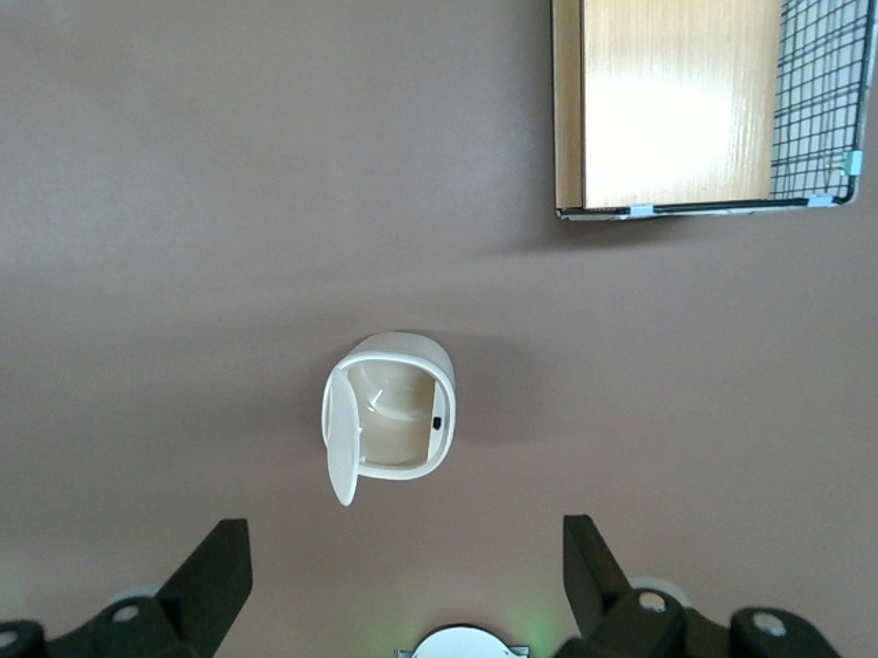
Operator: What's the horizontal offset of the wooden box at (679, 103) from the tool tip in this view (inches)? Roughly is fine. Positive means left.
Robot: -8
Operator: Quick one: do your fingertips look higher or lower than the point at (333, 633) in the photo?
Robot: higher
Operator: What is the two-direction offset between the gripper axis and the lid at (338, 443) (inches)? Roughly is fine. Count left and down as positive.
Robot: (4, 4)
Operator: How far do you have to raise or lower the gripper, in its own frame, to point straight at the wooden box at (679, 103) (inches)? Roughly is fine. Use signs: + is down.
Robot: -8
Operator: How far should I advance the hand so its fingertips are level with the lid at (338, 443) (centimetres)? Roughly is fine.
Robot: 37
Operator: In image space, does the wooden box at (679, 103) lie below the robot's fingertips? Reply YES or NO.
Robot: NO
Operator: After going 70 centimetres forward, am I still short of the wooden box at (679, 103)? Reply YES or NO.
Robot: NO
